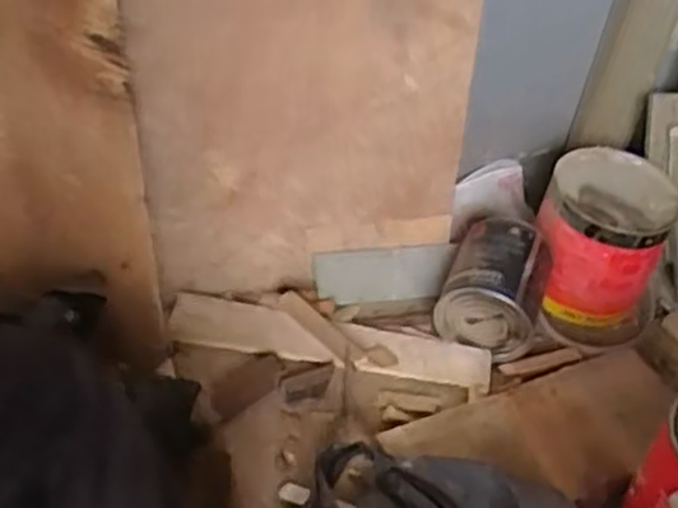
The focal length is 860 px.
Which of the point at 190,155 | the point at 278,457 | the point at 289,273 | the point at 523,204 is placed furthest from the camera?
the point at 523,204

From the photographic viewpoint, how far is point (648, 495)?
734mm

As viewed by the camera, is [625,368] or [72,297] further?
[625,368]

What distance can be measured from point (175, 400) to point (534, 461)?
1.201ft

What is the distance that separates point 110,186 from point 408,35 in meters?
0.351

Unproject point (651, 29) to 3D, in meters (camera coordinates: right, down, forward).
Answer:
(0.389, -0.279, 1.047)

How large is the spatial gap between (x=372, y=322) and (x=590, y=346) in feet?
0.855

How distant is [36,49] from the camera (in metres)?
0.746

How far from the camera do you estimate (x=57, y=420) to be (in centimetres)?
46.7

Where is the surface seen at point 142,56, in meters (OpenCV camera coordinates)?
(-0.189, -0.190, 0.844)

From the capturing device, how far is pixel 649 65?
106.4cm

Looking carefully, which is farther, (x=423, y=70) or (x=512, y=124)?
(x=512, y=124)

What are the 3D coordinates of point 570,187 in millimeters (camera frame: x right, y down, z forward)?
(269, -77, 988)

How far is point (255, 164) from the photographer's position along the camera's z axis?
94.0 centimetres

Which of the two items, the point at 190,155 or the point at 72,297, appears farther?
the point at 190,155

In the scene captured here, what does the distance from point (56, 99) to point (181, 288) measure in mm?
303

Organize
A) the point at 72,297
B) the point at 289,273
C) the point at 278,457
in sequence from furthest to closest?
1. the point at 289,273
2. the point at 278,457
3. the point at 72,297

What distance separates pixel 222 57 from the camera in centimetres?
88.0

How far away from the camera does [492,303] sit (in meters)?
0.922

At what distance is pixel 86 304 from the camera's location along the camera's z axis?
765mm

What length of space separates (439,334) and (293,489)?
0.270 metres

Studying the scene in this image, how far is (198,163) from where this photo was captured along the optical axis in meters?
0.926

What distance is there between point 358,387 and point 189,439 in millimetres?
189
